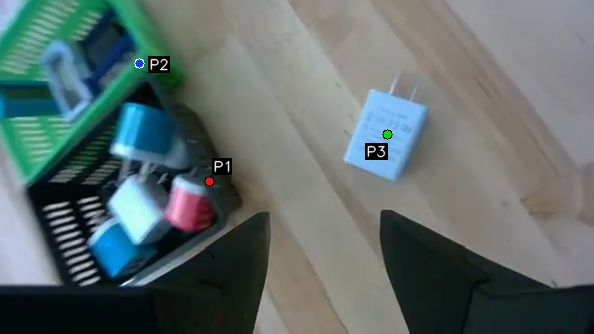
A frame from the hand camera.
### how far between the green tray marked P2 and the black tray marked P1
8.9 centimetres

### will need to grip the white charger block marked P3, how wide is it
3.5 centimetres

